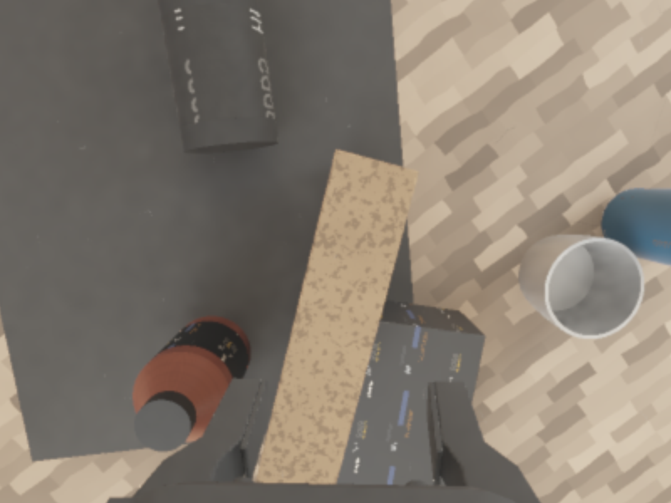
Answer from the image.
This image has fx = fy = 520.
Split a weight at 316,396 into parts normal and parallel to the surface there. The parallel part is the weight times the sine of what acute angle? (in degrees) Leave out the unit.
0
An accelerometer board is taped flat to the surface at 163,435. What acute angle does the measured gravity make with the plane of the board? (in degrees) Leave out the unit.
90
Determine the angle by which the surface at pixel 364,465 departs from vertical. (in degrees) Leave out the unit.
90
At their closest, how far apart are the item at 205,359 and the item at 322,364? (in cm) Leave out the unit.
3
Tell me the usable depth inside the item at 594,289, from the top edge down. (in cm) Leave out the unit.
6
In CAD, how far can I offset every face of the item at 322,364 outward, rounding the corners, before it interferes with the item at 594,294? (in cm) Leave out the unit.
12
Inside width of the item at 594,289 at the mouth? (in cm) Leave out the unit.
7
